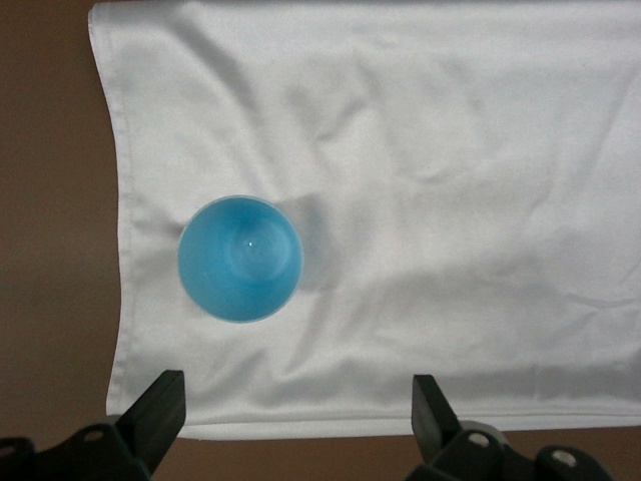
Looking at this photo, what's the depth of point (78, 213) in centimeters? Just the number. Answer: 30.9
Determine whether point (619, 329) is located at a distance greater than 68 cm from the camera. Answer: No.
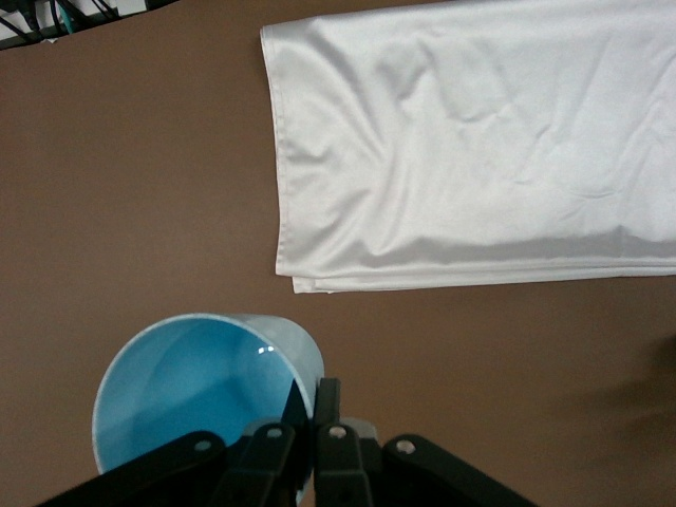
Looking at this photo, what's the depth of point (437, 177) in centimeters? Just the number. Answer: 52.1
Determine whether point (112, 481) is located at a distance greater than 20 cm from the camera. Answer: No.
